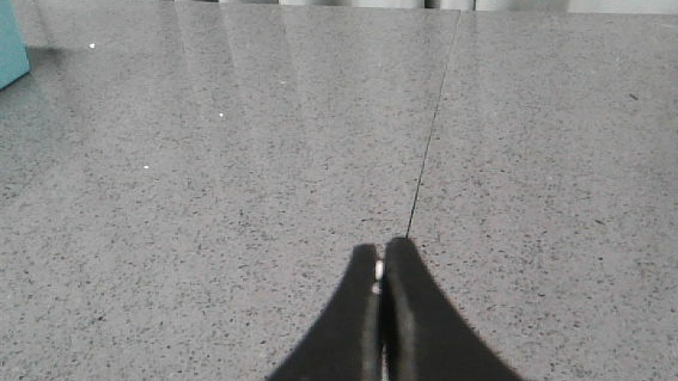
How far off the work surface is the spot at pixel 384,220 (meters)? approximately 0.000m
